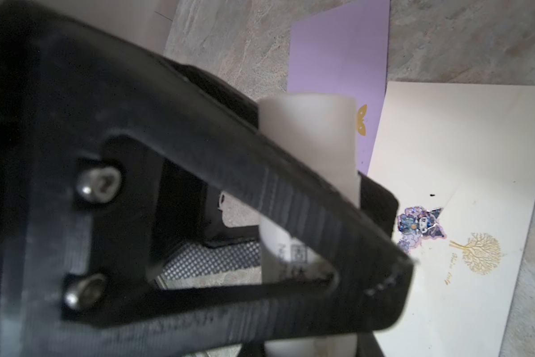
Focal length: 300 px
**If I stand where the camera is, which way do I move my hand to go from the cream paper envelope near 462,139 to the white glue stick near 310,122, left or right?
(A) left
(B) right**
A

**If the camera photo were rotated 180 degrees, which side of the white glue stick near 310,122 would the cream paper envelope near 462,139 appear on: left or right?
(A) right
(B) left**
B

